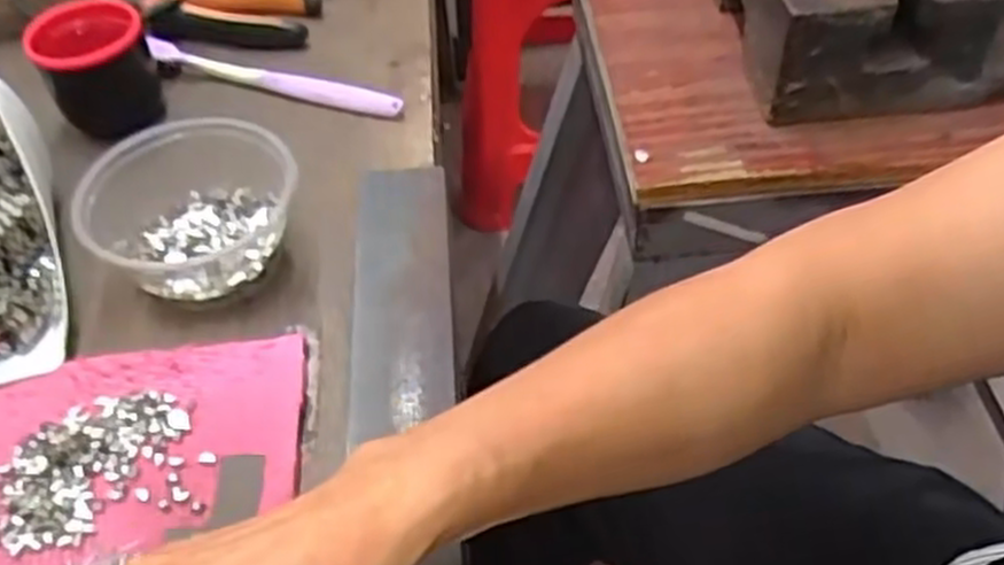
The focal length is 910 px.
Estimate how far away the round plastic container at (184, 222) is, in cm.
47.4
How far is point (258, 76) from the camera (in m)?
0.562
